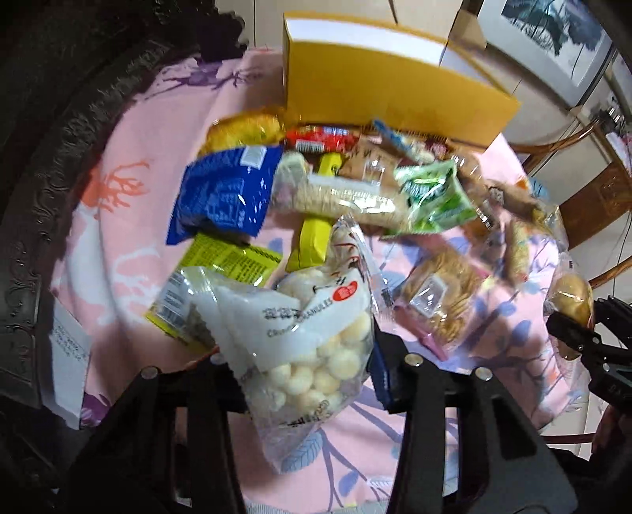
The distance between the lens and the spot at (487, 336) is 19.2 cm.
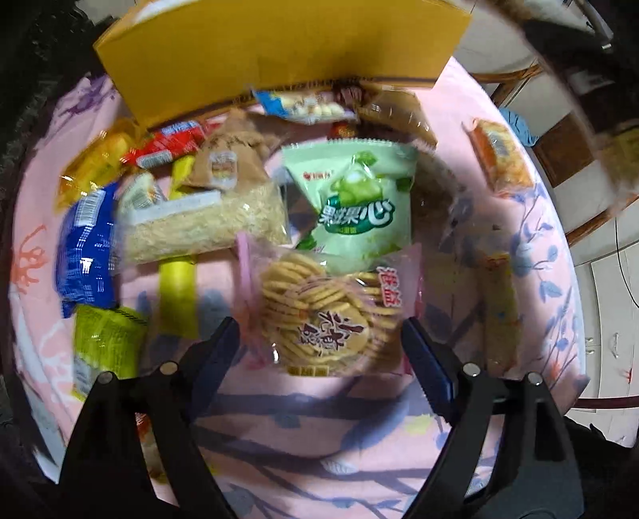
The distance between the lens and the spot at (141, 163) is 13.8 cm.
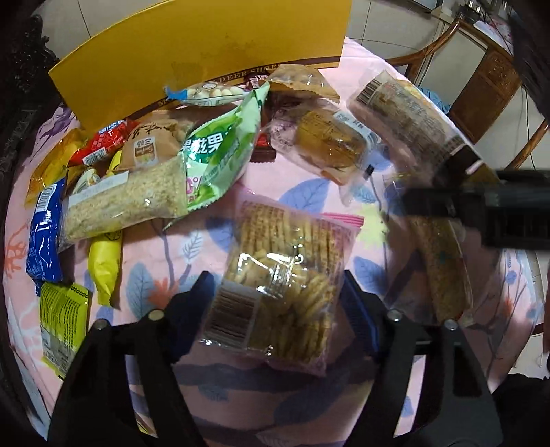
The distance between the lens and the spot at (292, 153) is 14.7 cm.
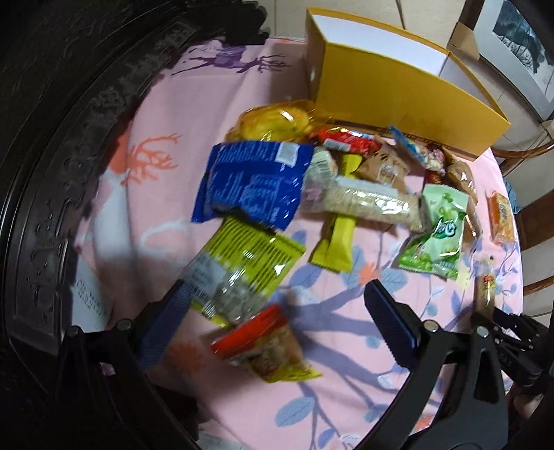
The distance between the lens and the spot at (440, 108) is 18.0 cm.
